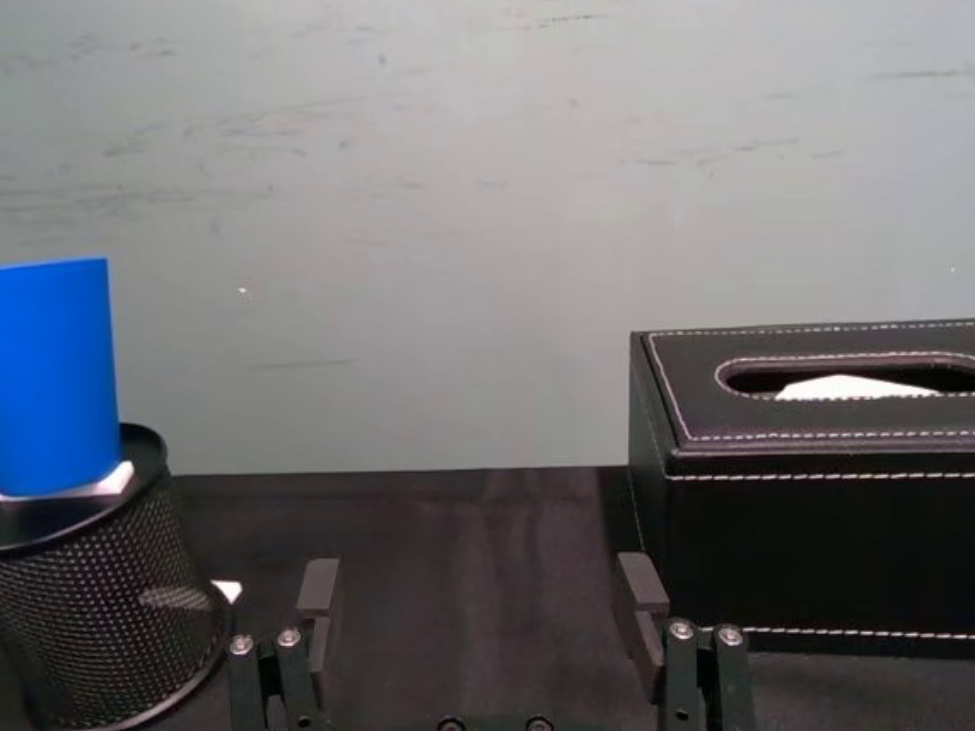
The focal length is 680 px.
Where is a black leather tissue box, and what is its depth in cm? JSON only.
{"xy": [815, 477], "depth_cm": 24.0}
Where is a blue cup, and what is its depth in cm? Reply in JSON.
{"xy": [28, 378], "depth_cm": 22.6}
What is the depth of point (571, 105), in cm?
61.1
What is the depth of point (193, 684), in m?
0.276
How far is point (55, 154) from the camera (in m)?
0.676
